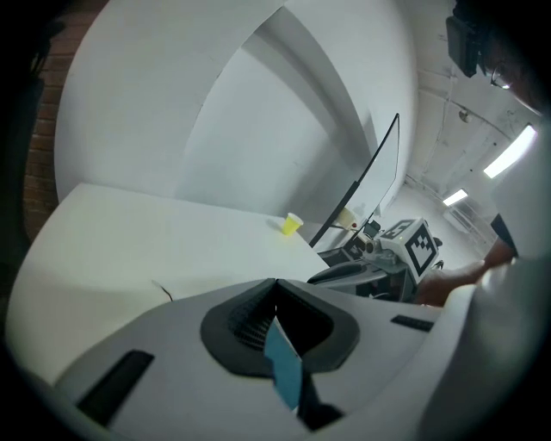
Question: I need the actual distance from the surface at <353, 194> to the surface at <335, 166>, not the on-screen one. Answer in a sentence.
Answer: The real-world distance between the surface at <353, 194> and the surface at <335, 166> is approximately 388mm.

Question: I need the actual distance from the surface at <360, 276> to the surface at <311, 201>, not the on-screen one. Answer in a sentence.
Answer: The real-world distance between the surface at <360, 276> and the surface at <311, 201> is approximately 1009mm.

Question: I need the actual distance from the surface at <358, 156> to the surface at <337, 195>, not the on-screen one. Answer in a sentence.
Answer: The real-world distance between the surface at <358, 156> and the surface at <337, 195> is approximately 458mm.

Question: Please tell me whether the surface at <358, 156> or the surface at <353, 194> is farther from the camera. Answer in a sentence.
Answer: Given the surface at <358, 156> and the surface at <353, 194>, the farther one from the lens is the surface at <358, 156>.

Question: i need the depth for the surface at <311, 201>
Answer in a sentence.
Answer: The surface at <311, 201> sits 1115mm from the camera.

Question: depth check: the surface at <360, 276> beyond the surface at <381, 186>? (yes/no)
Answer: No

Question: does the surface at <335, 166> sit further than 2000mm away from the lens
(yes/no)
Answer: No

